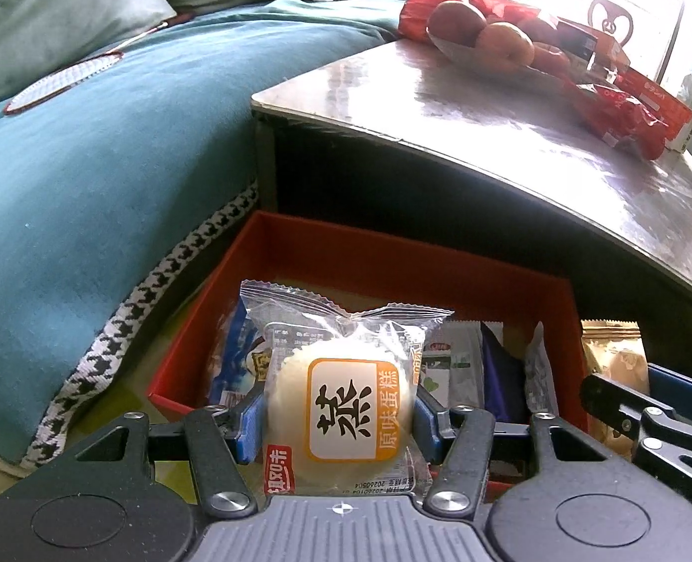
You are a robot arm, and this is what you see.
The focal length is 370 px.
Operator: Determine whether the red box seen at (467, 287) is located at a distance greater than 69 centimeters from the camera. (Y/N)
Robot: N
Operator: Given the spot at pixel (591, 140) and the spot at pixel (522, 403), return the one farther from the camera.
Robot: the spot at pixel (591, 140)
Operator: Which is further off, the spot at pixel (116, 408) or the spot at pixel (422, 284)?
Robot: the spot at pixel (422, 284)
